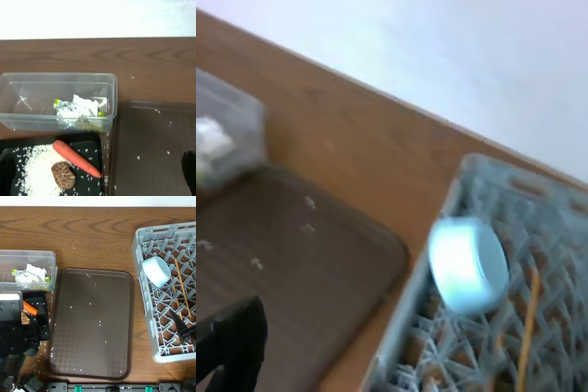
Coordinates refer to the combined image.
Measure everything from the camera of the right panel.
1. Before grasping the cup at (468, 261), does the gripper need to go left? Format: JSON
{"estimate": false}
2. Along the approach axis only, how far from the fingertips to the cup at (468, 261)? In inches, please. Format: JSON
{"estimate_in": 9.5}
